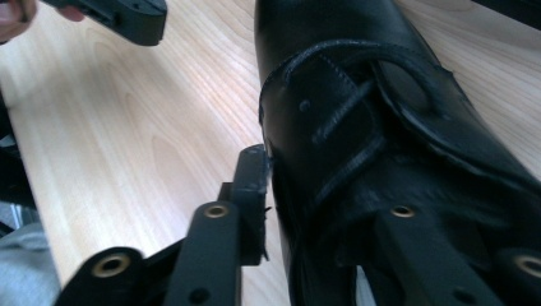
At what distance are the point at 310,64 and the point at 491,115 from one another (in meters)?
0.120

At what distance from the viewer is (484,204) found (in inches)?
2.83

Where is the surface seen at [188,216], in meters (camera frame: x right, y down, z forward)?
(-0.058, 0.045, 0.196)

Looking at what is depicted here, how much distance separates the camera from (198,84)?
0.228 metres

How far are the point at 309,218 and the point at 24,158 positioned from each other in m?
0.323

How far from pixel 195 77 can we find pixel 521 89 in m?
0.218

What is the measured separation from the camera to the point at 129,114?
0.243 meters

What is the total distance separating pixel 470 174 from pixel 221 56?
0.200 metres

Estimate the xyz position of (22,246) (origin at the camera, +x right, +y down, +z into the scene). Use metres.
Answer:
(-0.242, 0.092, 0.269)

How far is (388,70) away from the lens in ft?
0.299

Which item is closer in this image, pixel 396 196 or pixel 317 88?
pixel 396 196

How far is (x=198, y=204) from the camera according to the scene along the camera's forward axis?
0.196m

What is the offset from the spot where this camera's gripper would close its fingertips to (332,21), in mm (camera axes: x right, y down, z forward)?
(19, -66, 11)

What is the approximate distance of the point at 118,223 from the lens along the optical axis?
0.214m

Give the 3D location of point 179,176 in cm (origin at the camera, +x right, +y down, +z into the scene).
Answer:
(-6.8, 1.8, 20.8)

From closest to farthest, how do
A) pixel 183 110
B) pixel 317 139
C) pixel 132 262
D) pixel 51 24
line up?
pixel 132 262, pixel 317 139, pixel 183 110, pixel 51 24

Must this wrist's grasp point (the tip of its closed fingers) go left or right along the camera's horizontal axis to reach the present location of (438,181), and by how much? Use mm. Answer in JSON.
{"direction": "right", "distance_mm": 36}

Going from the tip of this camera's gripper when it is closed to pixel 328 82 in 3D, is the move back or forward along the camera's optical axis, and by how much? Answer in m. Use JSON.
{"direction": "back", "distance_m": 0.018}

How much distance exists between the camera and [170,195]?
206 mm

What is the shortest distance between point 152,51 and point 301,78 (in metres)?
0.206

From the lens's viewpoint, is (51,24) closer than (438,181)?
No

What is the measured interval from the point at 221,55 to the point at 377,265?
8.08 inches

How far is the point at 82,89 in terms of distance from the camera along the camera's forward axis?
0.900ft

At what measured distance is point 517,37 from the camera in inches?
6.34

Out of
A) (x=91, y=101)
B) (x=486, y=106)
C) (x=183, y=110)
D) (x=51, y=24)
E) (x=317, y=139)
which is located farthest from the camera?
(x=51, y=24)

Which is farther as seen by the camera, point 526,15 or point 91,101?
point 91,101

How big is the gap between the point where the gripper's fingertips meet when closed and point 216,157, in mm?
102
